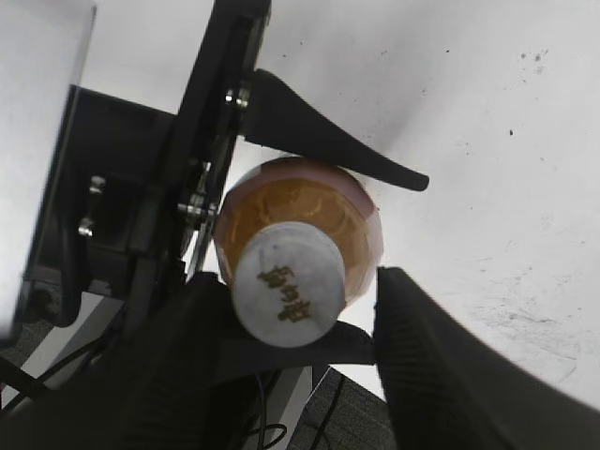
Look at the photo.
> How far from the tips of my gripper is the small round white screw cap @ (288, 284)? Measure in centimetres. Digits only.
1.2
